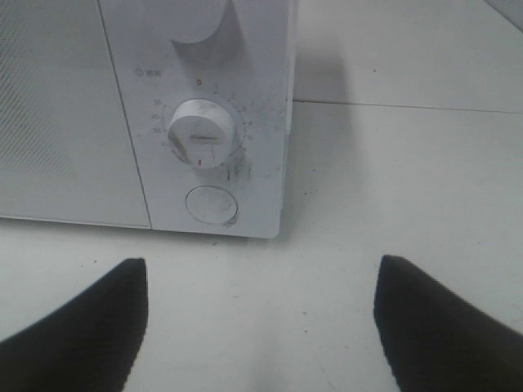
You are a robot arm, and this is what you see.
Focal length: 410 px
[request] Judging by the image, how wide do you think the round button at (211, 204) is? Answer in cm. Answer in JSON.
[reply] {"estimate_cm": 3.5}
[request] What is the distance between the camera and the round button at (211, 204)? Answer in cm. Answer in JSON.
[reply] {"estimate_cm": 27.8}
